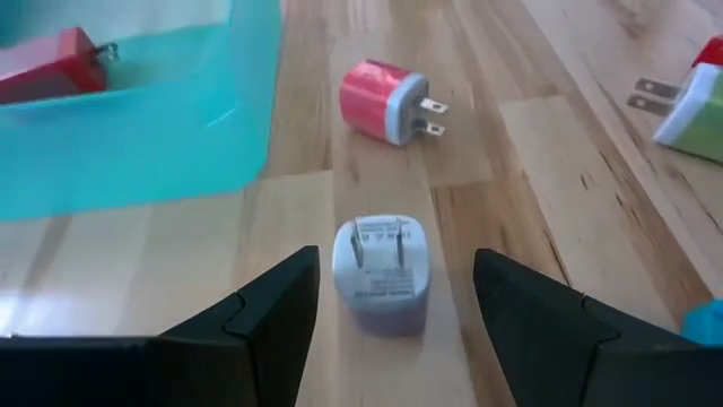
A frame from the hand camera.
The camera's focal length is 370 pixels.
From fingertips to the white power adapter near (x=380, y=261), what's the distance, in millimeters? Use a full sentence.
Distance from the claw tips to the white power adapter near (x=380, y=261) is estimated at 7 mm.

